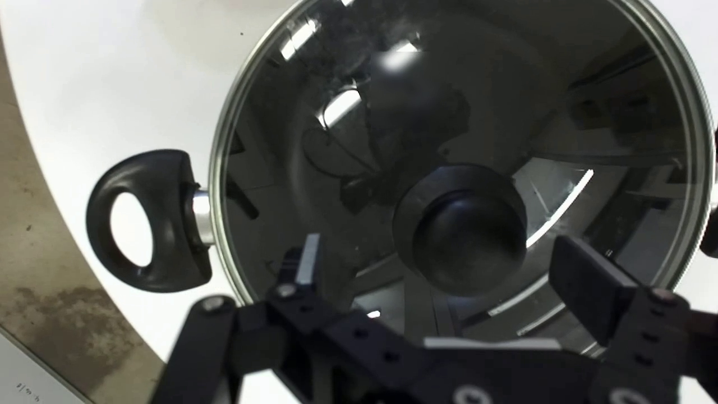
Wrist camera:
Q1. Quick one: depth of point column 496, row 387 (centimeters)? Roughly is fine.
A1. about 8 cm

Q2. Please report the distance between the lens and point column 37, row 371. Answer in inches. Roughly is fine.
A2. about 51 in

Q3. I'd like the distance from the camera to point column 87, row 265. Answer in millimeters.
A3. about 1217 mm

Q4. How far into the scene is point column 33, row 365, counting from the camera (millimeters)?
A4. about 1289 mm

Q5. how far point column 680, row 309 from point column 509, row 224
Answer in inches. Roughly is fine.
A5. about 3 in

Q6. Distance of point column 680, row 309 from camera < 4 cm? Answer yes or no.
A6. no

